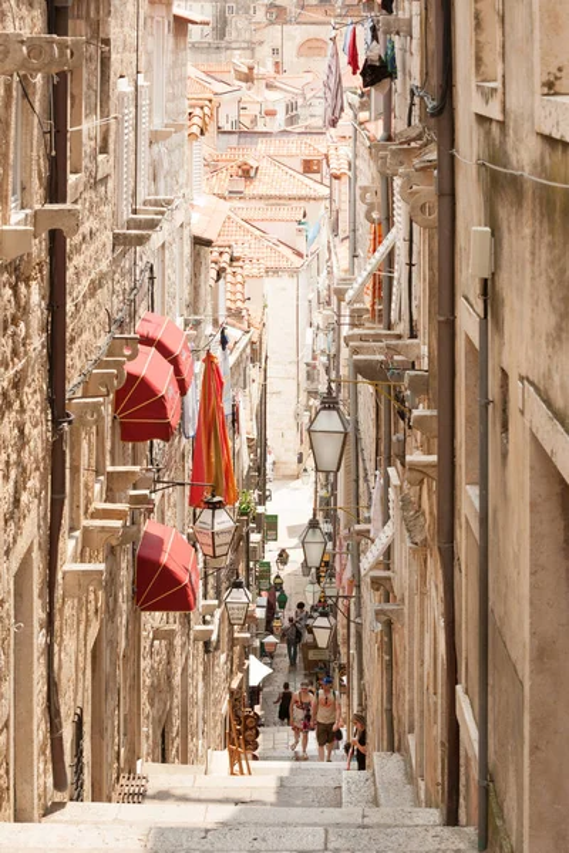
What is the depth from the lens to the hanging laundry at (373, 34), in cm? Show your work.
Opposite edges: (370, 18), (372, 55)
True size across the line of sight ≈ 38.1 cm
Size in pixels = √((372 - 370)² + (55 - 18)²) = 37 px
Focal length ≈ 1740 px
Depth = focal length × true size / size in pixels = 1740 × 38.1 / 37 = 1791.7 cm
